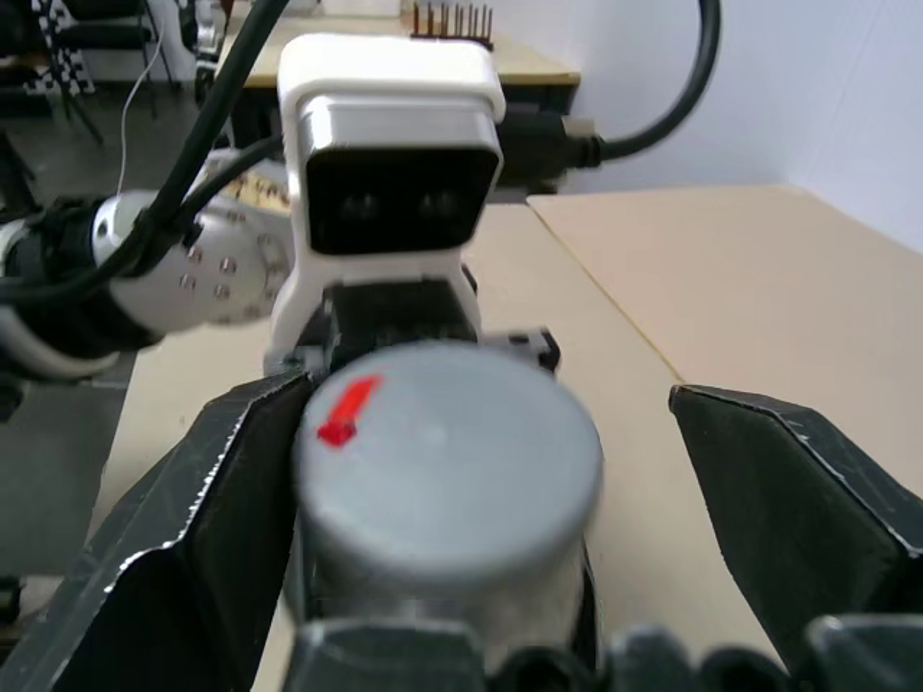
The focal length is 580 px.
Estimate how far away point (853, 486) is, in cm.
6.3
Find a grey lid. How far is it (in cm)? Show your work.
Location: (466, 479)
Opposite edges: (297, 464), (602, 464)
Size in the image = 602 − 297 = 305 px
Real size ≈ 4.4 cm
Depth = focal length × real size ÷ size in the image = 580 × 4.4 ÷ 305 = 8.4 cm
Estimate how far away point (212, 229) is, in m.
0.212
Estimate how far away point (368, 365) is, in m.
0.099
